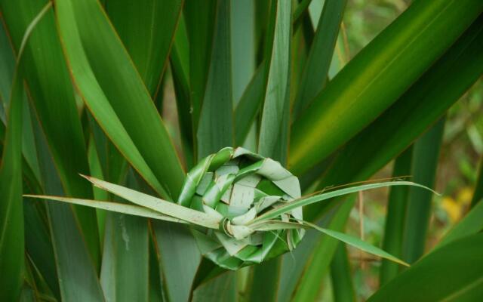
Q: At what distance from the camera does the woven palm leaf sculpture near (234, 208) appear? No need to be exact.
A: 77 cm
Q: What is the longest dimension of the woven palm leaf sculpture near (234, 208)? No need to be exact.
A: 34 cm
